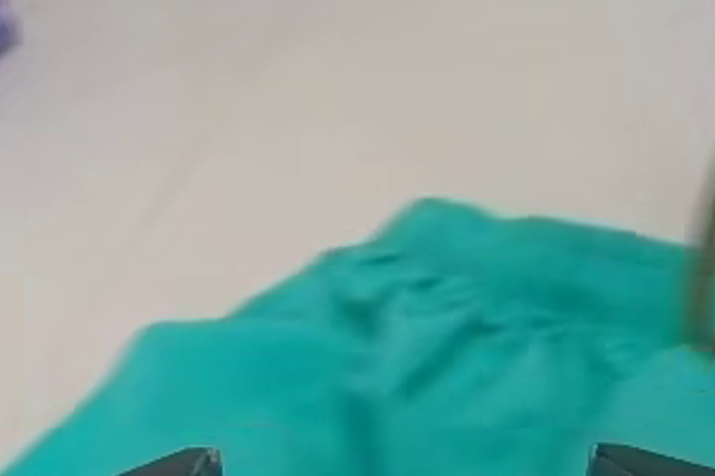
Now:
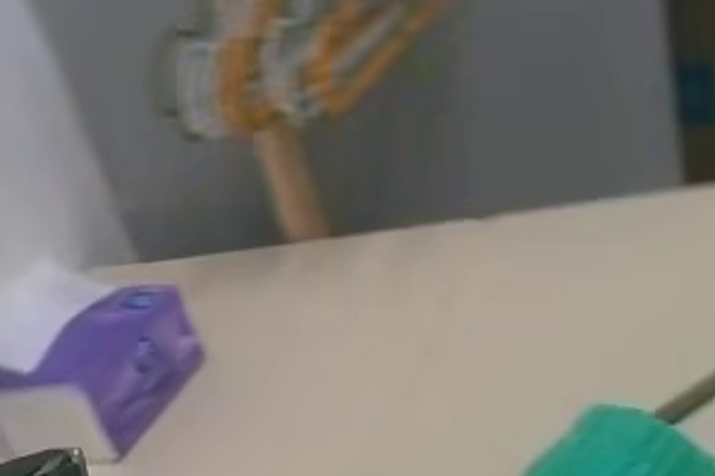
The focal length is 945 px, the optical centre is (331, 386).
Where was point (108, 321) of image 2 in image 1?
out of view
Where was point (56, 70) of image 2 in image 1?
out of view
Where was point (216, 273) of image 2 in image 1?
out of view
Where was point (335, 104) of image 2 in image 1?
out of view
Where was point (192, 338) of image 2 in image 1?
out of view
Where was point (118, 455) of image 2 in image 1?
out of view
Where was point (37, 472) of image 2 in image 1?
on the gripper
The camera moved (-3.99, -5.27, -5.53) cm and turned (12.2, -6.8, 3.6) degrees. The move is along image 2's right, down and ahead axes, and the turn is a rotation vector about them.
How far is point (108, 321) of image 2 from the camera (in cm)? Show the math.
Same point in image 1: out of view, so can't triangulate
Depth by eye: about 60.4 cm
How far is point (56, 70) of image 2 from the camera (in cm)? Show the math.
Same point in image 1: out of view, so can't triangulate
Depth by eye: about 88.1 cm
